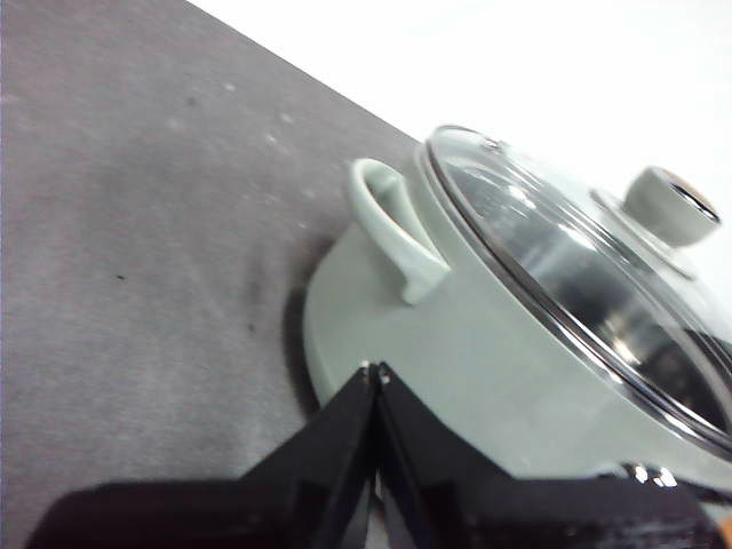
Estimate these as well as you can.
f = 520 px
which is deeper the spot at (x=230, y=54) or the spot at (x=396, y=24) The spot at (x=396, y=24)
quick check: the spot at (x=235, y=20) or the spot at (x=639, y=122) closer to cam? The spot at (x=235, y=20)
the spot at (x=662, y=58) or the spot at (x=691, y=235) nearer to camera The spot at (x=691, y=235)
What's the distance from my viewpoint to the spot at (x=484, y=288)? 0.199 meters
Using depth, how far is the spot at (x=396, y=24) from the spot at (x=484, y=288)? 0.609 meters
